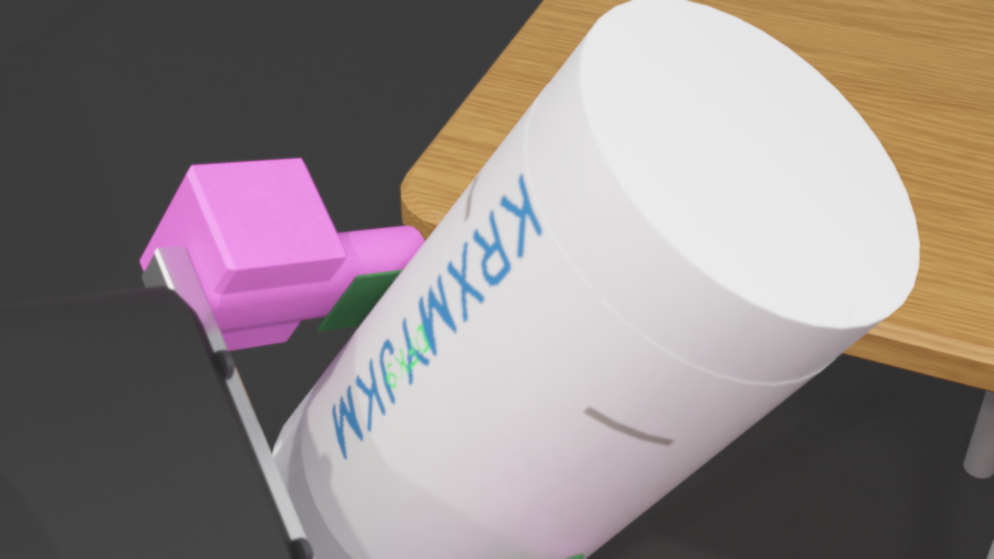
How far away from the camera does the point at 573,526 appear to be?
0.228 m

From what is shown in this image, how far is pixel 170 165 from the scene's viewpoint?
1684mm

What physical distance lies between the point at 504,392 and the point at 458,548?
3.9 centimetres

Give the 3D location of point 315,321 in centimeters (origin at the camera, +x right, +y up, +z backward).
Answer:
(-19.0, -4.4, -146.4)

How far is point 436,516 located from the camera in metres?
0.231

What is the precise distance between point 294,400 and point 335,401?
1.143m

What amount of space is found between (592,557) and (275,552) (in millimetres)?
1042

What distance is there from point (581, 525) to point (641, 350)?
0.154 feet

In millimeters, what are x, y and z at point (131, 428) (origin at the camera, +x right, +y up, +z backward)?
(-54, -22, -208)

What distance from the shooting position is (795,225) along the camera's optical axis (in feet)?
0.645

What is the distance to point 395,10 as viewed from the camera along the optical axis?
199.2 cm

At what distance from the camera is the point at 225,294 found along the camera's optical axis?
0.238m

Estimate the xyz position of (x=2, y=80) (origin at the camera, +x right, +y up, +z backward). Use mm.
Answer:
(-648, 261, -1832)

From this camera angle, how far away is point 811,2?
105.2 cm

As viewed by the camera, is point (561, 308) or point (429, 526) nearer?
point (561, 308)

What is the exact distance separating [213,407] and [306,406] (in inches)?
1.79

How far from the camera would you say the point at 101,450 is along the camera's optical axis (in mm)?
204

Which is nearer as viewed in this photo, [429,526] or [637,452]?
[637,452]

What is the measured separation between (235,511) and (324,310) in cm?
5.9

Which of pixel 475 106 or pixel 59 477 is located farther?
pixel 475 106

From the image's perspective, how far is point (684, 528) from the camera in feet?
4.101

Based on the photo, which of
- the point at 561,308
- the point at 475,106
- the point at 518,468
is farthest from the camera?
the point at 475,106

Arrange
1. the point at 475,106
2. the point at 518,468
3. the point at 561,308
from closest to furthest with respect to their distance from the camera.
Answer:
the point at 561,308 → the point at 518,468 → the point at 475,106
